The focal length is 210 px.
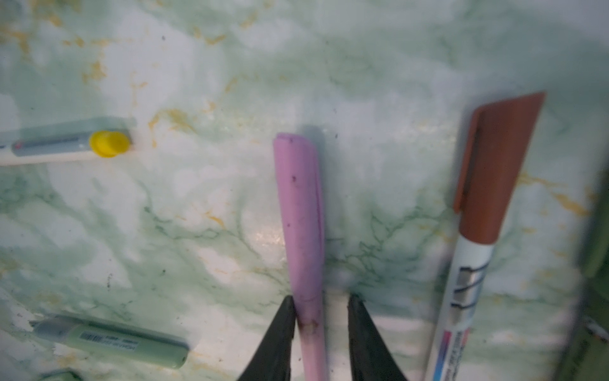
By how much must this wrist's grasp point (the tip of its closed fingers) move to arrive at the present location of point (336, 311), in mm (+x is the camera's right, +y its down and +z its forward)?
(8, 3, 3)

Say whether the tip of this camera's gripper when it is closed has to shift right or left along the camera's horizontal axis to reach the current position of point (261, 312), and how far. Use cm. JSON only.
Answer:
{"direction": "left", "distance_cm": 2.8}

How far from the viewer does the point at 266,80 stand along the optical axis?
74 mm

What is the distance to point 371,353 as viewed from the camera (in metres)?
0.062

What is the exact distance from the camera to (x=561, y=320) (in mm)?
80

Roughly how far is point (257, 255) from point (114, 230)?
8.0 centimetres

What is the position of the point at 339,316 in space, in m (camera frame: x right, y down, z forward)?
(0.011, 0.056, 0.098)

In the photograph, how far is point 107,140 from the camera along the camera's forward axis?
8.3 cm

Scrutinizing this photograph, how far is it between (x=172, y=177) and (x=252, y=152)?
0.041m

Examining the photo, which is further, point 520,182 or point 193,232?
point 193,232

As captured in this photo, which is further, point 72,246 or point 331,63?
point 72,246

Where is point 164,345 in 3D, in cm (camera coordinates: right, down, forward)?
(-9.1, 8.9, 12.7)

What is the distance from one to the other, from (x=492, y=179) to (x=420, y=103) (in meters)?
0.030

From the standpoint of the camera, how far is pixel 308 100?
0.241 ft

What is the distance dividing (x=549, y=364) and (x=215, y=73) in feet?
0.553

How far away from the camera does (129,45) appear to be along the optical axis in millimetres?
80

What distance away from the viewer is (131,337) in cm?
13.1

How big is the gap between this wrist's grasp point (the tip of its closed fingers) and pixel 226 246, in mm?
49

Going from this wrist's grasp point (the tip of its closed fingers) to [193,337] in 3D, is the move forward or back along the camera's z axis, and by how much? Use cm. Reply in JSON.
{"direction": "forward", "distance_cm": 2.9}

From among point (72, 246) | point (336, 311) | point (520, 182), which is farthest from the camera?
point (72, 246)

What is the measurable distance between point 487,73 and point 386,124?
0.100ft

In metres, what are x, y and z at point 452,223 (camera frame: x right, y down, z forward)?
(0.049, 0.013, 0.076)

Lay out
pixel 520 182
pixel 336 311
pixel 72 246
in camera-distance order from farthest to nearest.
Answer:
pixel 72 246, pixel 336 311, pixel 520 182

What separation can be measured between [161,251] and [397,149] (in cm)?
12.0

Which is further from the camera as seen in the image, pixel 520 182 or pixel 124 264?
pixel 124 264

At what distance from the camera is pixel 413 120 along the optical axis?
6.9cm

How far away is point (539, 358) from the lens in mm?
86
